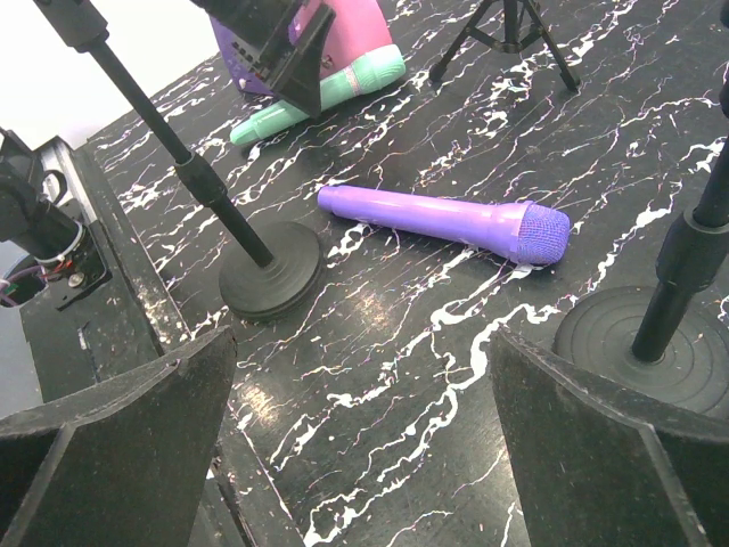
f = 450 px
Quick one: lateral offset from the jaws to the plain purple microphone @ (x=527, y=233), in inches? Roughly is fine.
Looks like 5 inches right.
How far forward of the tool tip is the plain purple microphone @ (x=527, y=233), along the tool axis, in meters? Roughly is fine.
About 0.16 meters, forward only.
